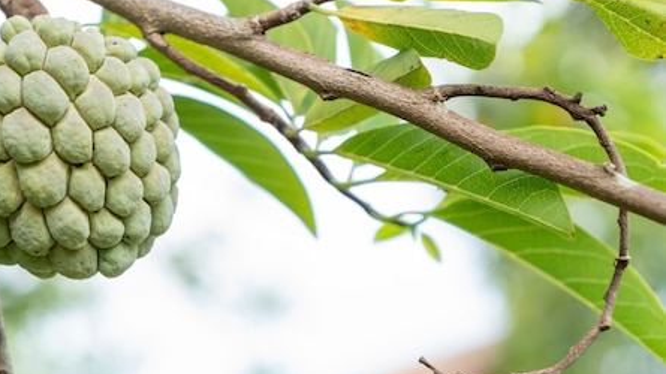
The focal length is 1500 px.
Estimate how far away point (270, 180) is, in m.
0.573
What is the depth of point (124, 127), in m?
0.444
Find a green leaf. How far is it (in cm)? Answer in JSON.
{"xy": [460, 172], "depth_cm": 46.0}
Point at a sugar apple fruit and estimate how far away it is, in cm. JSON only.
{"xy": [54, 147], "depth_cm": 43.9}
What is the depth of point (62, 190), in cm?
43.7
